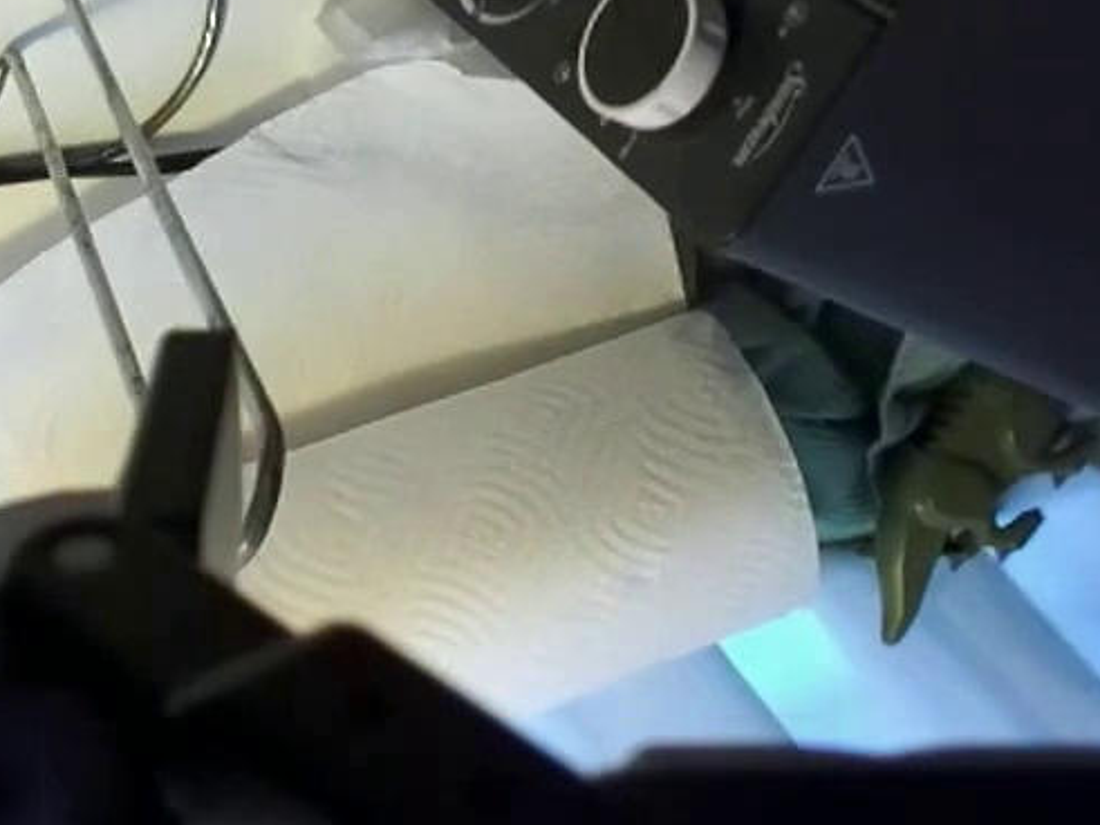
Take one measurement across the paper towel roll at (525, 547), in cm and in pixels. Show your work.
True span ~ 11.4 cm
Edge pixels: (471, 393), (577, 693)
Span in the image = sqrt((577 - 471)**2 + (693 - 393)**2) = 318 px
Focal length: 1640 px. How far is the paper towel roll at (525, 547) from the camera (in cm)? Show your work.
Distance from the camera = focal length * true span / span in the image = 1640 * 11.4 / 318 = 58.8 cm
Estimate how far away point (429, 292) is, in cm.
62.0
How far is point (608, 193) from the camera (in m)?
0.609
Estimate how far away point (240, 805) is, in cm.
9.2
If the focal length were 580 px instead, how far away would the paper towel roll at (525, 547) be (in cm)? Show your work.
Distance from the camera = focal length * true span / span in the image = 580 * 11.4 / 318 = 20.8 cm
